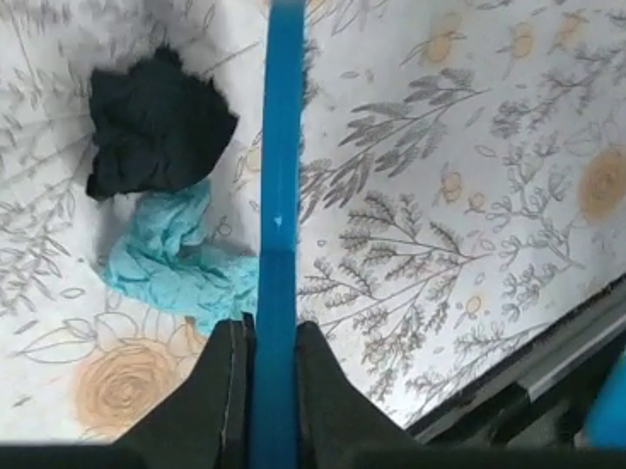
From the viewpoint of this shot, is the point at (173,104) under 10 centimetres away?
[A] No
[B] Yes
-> A
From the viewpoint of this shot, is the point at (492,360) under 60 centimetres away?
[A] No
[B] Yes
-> B
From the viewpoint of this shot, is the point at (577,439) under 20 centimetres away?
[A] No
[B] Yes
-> A
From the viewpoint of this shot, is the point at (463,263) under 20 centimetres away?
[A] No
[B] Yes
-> A
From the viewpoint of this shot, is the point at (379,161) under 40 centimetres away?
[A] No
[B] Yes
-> B
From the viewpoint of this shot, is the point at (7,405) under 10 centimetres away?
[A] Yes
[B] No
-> B
